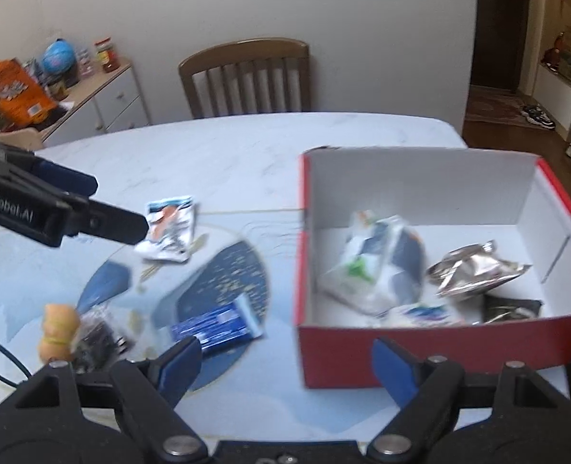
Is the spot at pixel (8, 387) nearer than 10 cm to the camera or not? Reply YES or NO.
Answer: NO.
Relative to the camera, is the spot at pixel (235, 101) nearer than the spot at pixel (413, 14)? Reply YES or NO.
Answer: NO.
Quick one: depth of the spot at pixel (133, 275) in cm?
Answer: ~39.1 cm.
